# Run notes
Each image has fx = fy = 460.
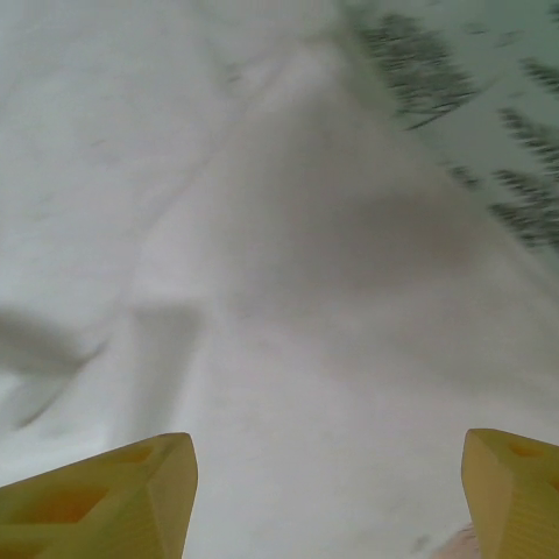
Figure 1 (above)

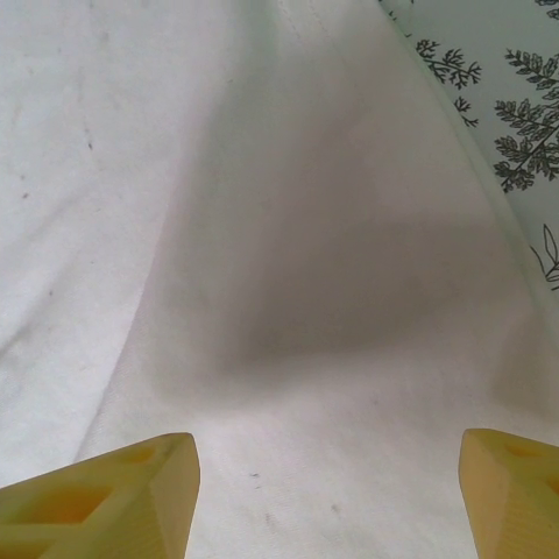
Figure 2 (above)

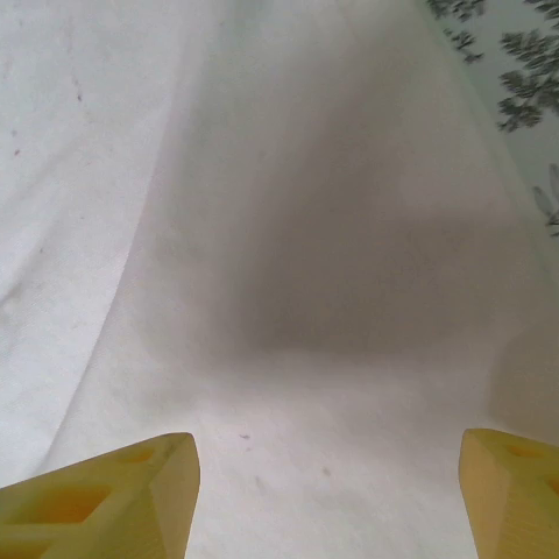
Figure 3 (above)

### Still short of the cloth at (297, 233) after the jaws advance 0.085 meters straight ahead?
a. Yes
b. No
b

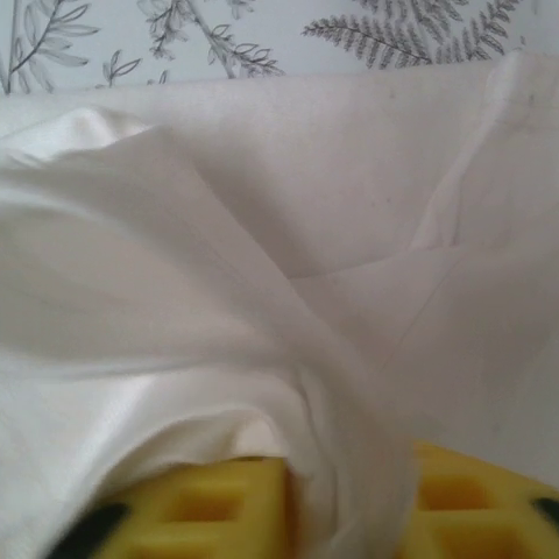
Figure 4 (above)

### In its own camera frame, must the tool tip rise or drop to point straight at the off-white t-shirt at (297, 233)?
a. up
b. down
a

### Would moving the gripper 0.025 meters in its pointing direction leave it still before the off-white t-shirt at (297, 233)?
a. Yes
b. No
a

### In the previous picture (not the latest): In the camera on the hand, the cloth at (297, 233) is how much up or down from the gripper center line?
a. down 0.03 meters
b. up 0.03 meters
b

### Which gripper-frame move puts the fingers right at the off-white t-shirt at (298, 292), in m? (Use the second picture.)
Left 0.01 meters, up 0.02 meters, forward 0.04 meters

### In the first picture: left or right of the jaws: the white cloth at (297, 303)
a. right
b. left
b

